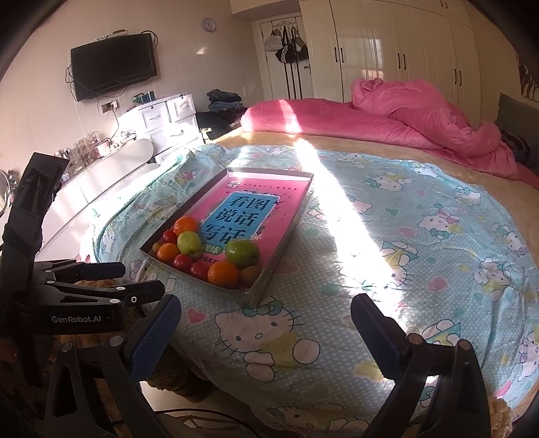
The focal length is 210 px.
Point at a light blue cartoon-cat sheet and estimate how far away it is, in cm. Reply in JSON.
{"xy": [442, 259], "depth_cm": 24.1}
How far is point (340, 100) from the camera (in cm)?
214.0
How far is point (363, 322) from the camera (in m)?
0.088
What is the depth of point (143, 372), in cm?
6.1
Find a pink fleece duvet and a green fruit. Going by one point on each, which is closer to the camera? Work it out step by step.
Pink fleece duvet: pixel (410, 114), depth ≈ 58.5 cm
Green fruit: pixel (244, 253), depth ≈ 26.4 cm
Compare the depths: 26.4 < 58.5
Closer to the camera: green fruit
